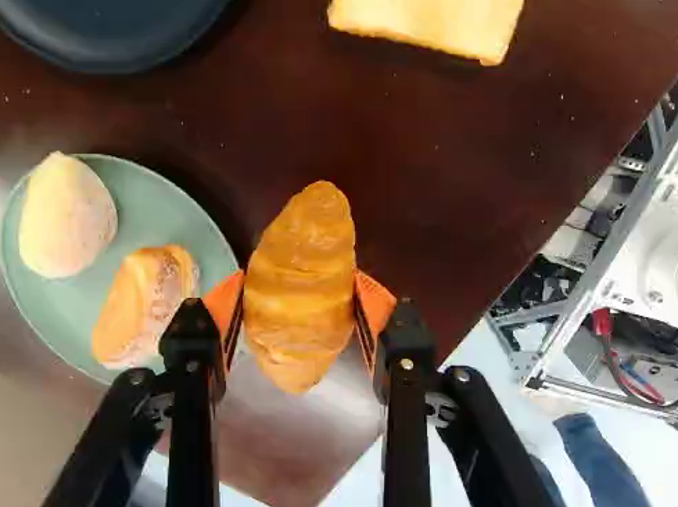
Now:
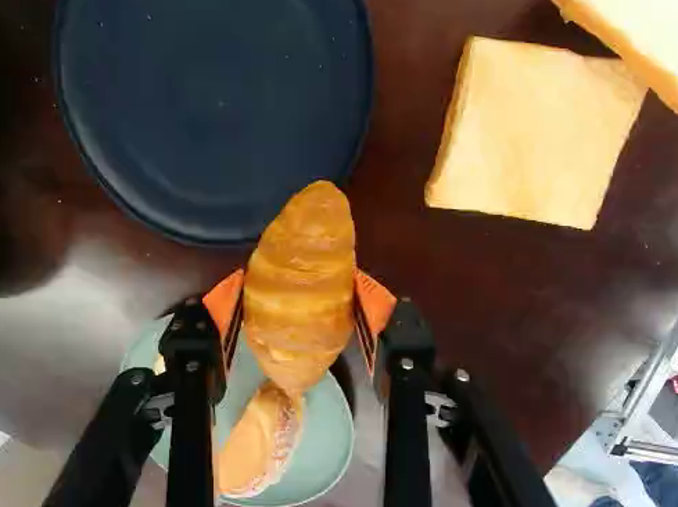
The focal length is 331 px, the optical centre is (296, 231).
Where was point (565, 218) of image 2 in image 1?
[473, 43]
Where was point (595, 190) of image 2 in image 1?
[508, 11]
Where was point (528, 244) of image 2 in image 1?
[439, 87]
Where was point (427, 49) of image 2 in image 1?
out of view
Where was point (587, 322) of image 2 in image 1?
[494, 186]
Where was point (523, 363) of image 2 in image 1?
[425, 234]
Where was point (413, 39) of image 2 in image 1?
out of view
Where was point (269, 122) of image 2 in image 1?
out of view
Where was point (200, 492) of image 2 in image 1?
on the gripper
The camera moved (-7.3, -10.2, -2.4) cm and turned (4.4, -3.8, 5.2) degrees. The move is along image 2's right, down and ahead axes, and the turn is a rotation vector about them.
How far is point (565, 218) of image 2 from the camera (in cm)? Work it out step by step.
Match in image 1: (473, 43)
Lens distortion: small
With the camera's turn undone = (473, 43) rotated by (-4.4, 3.8, -5.2) degrees = (477, 53)
Parallax in y = 53 − 218 = -165 px
Pixels from centre = 53 − 231 = -178 px
Depth = (focal length × move down − pixels from centre × move ahead) / parallax = (331 × (-10.2) − (-178) × (-2.4)) / (-165) = (-3376.2 − 427.2) / (-165) = -3803.4 / (-165) = 23.1 cm
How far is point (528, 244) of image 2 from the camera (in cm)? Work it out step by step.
Match in image 1: (439, 87)
Lens distortion: small
With the camera's turn undone = (439, 87) rotated by (-4.4, 3.8, -5.2) degrees = (448, 99)
Parallax in y = 99 − 244 = -145 px
Pixels from centre = 99 − 231 = -132 px
Depth = (focal length × move down − pixels from centre × move ahead) / parallax = (331 × (-10.2) − (-132) × (-2.4)) / (-145) = (-3376.2 − 316.8) / (-145) = -3693 / (-145) = 25.5 cm
